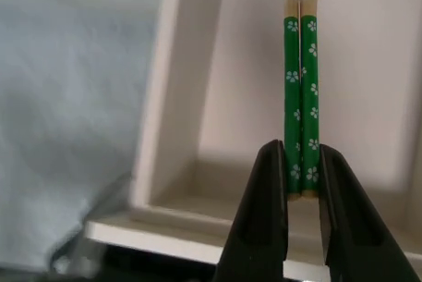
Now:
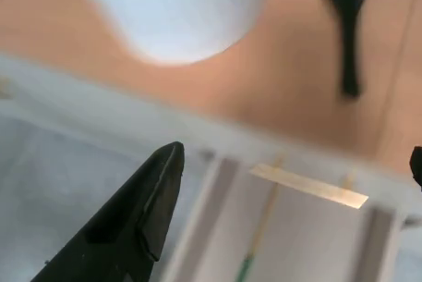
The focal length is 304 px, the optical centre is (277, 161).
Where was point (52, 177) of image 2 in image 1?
[17, 69]
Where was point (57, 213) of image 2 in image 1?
[38, 108]
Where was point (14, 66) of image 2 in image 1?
out of view
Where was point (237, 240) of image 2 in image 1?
[251, 46]
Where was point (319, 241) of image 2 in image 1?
[364, 24]
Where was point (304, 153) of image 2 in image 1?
out of view
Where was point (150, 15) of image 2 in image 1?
out of view
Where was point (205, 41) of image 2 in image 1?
out of view
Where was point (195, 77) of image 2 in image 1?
out of view
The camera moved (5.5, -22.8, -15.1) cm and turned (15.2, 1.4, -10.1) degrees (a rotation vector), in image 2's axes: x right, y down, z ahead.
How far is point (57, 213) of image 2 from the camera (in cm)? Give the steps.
Same point in image 1: (38, 108)
Lens distortion: small
Without the rotation = (38, 108) rotated by (-15.2, -1.4, 10.1) degrees = (39, 147)
Parallax in y = 147 - 213 = -66 px
Pixels from centre = 147 - 161 = -14 px
Depth = (focal length · move down - pixels from centre · move ahead) / parallax = (304 · (-22.8) - (-14) · (-15.1)) / (-66) = (-6931.2 - 211.4) / (-66) = -7142.6 / (-66) = 108.2 cm
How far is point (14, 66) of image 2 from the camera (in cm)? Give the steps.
Same point in image 1: out of view, so can't triangulate
Depth ≈ 33.6 cm
